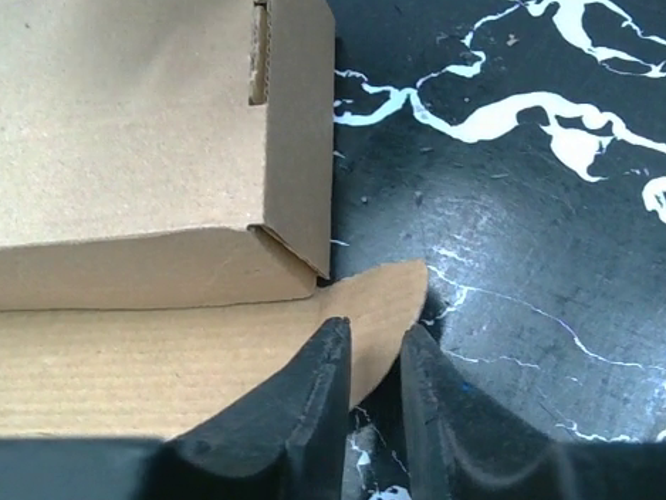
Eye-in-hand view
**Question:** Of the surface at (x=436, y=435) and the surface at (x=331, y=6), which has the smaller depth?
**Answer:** The surface at (x=436, y=435)

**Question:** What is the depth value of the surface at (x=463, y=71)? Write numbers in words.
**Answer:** Twenty centimetres

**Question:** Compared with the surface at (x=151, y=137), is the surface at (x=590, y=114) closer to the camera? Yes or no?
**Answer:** No

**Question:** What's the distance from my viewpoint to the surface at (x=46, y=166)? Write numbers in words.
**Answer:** Sixteen centimetres

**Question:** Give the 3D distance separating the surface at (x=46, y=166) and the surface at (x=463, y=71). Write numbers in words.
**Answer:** Thirteen centimetres

